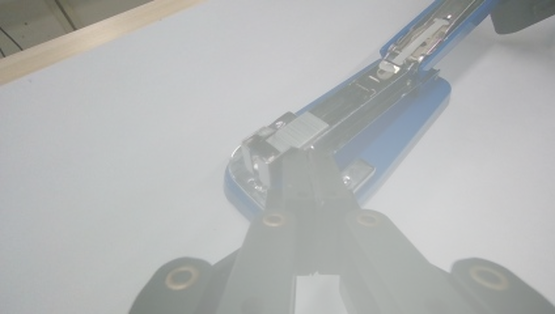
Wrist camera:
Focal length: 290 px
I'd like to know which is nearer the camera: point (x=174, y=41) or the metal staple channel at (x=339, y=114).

metal staple channel at (x=339, y=114)

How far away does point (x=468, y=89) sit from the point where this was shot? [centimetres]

17.1

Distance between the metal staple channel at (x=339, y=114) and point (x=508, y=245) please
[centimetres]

8.5

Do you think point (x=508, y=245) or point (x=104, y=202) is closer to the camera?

point (x=508, y=245)

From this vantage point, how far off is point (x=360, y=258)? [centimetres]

6.2

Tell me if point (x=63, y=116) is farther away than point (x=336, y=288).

Yes

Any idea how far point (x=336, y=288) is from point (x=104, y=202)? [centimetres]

11.4

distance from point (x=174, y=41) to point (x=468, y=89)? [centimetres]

21.3

